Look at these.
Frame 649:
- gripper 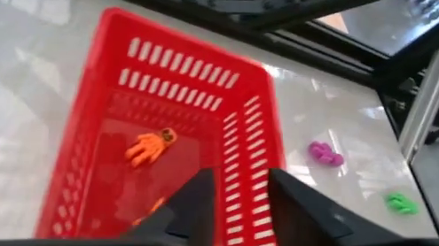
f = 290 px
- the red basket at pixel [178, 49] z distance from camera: 175 mm
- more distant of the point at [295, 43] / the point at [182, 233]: the point at [295, 43]
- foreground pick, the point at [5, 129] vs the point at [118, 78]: the point at [5, 129]
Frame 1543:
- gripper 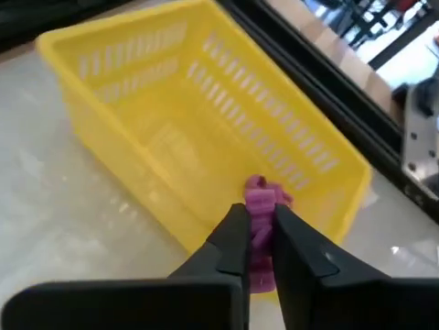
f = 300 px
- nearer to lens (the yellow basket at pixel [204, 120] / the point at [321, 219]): the point at [321, 219]
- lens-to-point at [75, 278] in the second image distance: 134 mm
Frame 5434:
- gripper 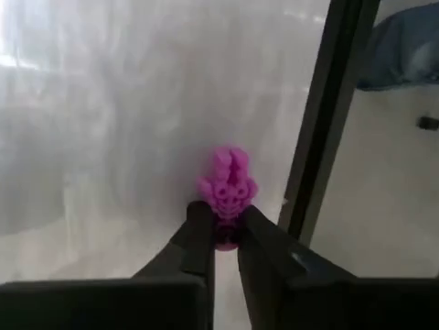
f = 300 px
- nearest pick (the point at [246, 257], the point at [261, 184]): the point at [246, 257]
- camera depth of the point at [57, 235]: 101 mm
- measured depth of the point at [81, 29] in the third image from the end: 211 mm
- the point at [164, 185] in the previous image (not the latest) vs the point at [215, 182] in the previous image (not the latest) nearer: the point at [164, 185] in the previous image (not the latest)
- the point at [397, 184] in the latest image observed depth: 1332 mm
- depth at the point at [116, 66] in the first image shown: 178 mm
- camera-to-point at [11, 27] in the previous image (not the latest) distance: 169 mm
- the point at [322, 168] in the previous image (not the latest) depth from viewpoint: 190 mm
